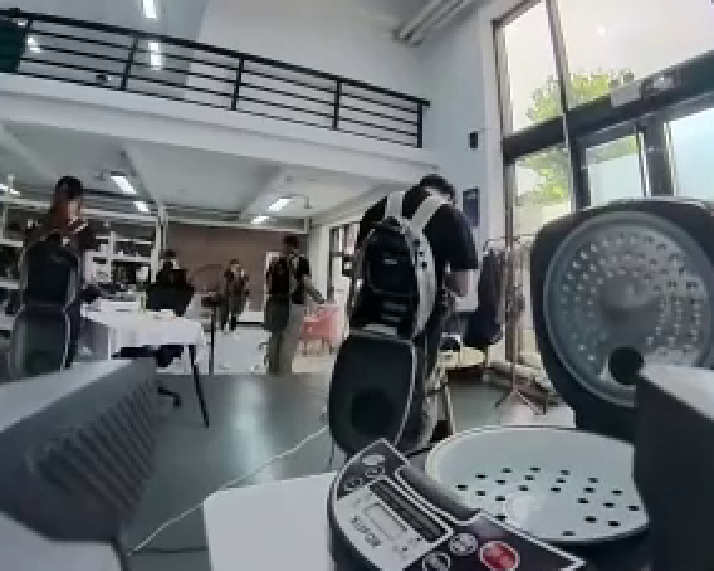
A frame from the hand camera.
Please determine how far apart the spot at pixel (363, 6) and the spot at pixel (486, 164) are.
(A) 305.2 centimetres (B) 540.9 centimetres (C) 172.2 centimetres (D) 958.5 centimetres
A
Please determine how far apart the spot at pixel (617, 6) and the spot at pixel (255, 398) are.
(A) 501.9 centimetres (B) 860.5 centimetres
A
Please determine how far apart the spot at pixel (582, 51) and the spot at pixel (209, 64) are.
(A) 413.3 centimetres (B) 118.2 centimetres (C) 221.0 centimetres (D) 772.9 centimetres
A
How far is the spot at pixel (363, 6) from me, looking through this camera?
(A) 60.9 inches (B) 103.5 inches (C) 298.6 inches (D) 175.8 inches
D
